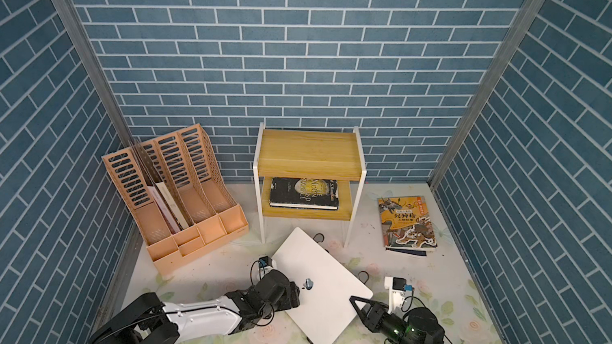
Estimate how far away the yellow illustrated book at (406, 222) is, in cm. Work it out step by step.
Endpoints: (381, 225), (430, 219)
True size ≈ 17.2 cm
Size in pixels = sqrt((430 - 381)^2 + (225 - 219)^2) = 49 px
Focal length ≈ 300 px
Depth = focal length * true size / size in pixels = 300 * 17.2 / 49 = 105.3 cm
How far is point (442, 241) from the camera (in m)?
1.061
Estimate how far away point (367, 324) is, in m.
0.723
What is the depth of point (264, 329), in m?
0.860
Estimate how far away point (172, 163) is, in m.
1.079
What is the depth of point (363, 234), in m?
1.081
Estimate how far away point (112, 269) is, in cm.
101.5
